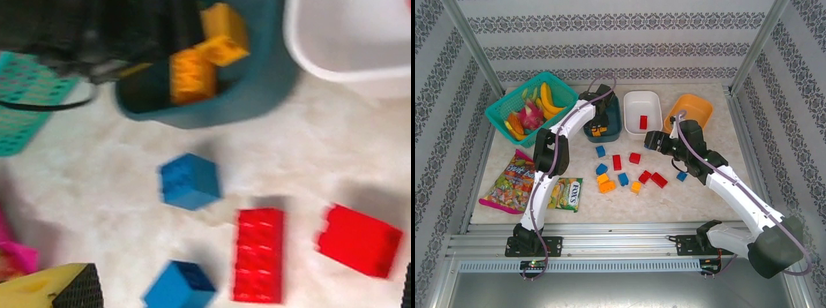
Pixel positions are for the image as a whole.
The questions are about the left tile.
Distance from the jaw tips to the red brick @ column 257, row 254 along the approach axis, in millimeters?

170

